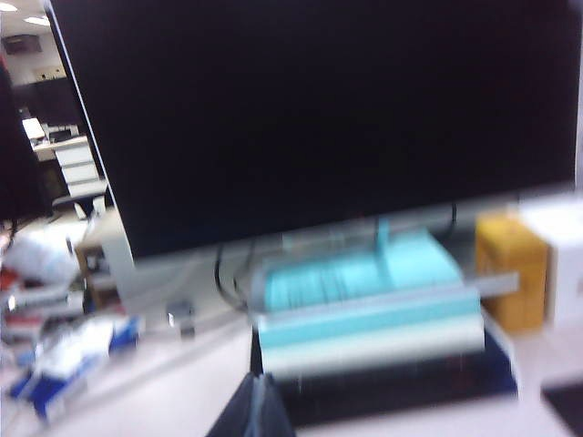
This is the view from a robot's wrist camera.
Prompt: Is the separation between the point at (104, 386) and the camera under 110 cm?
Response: Yes

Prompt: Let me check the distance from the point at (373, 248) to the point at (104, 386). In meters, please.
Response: 0.430 m

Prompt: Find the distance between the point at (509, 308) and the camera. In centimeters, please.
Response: 52.6 cm

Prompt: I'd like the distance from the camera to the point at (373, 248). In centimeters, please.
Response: 61.7 cm

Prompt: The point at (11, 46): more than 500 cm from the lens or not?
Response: No

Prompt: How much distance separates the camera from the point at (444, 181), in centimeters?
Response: 48.4 cm

